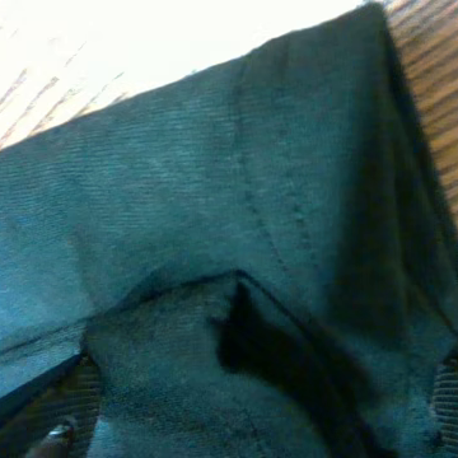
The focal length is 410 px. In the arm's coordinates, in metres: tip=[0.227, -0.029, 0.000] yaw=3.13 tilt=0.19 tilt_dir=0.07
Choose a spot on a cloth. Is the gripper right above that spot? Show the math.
Cloth: pixel (208, 234)
Spot straight below the gripper: (266, 378)
Error right in the image ≈ -0.011 m
Error up in the image ≈ 0.036 m
Image right, in the arm's axes = (cos(yaw), sin(yaw)) = (cos(3.13), sin(3.13)) = (-1.000, 0.012)
Image up, in the arm's axes = (-sin(yaw), cos(yaw)) = (-0.012, -1.000)
Move = error right · image right + error up · image up = -0.011 · (-1.000, 0.012) + 0.036 · (-0.012, -1.000) = (0.011, -0.036) m
Target = tip + move = (0.227, -0.029) + (0.011, -0.036) = (0.238, -0.065) m
Length of the move = √(0.011² + (-0.036)²) = 0.038 m
Lined up (within 0.02 m)? 0.038 ≥ 0.02, so no
